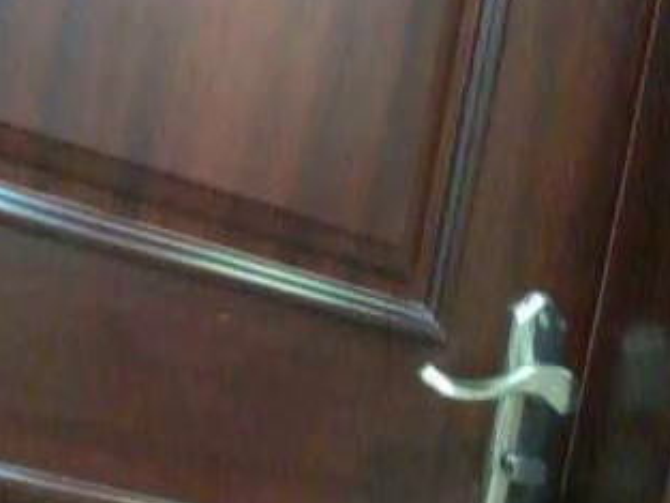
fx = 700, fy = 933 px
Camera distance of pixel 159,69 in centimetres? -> Approximately 45.7 cm
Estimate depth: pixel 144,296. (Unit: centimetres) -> Approximately 45.5 cm
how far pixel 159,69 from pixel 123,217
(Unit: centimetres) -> Approximately 7.7 cm
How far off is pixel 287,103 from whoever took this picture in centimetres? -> Approximately 48.1 cm
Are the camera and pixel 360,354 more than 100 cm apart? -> No
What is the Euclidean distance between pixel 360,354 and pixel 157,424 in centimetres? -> Approximately 14.7 cm
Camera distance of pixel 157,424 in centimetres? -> Approximately 45.8 cm
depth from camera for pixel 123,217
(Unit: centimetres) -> Approximately 45.1 cm
